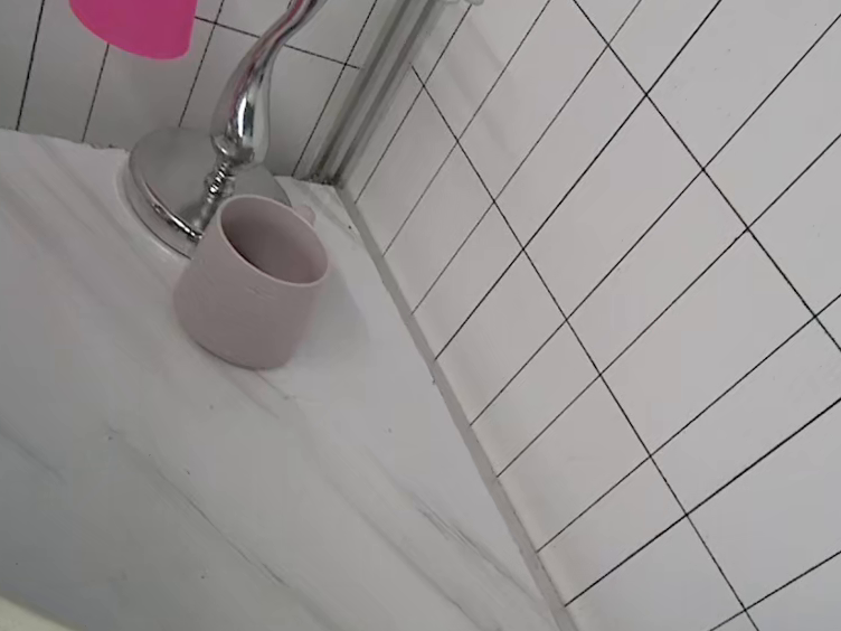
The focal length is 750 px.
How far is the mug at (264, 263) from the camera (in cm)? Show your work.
True size ~ 12.7 cm
Opposite edges: (215, 355), (294, 210)
Size in pixels = sqrt((294 - 215)**2 + (355 - 210)**2) = 165 px
Distance = focal length * true size / size in pixels = 750 * 12.7 / 165 = 57.7 cm
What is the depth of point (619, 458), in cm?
63.2
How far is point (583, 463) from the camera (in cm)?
65.7
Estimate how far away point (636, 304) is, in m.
0.61
